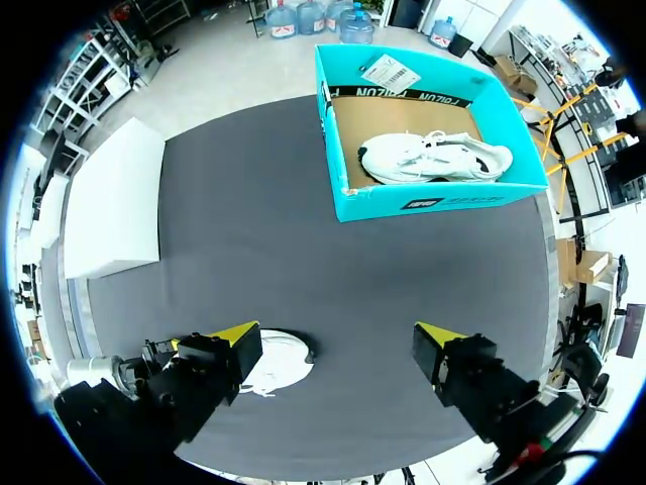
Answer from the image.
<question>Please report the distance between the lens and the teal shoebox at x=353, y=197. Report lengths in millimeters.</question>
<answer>226 millimeters from the camera.</answer>
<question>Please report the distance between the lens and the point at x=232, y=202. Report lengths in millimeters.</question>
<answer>357 millimeters from the camera.</answer>
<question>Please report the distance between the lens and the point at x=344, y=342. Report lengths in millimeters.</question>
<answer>350 millimeters from the camera.</answer>
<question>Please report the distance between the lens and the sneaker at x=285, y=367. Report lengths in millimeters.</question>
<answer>286 millimeters from the camera.</answer>
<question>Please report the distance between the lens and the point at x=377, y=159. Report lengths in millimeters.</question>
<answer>315 millimeters from the camera.</answer>
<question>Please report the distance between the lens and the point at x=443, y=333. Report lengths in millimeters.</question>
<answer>86 millimeters from the camera.</answer>
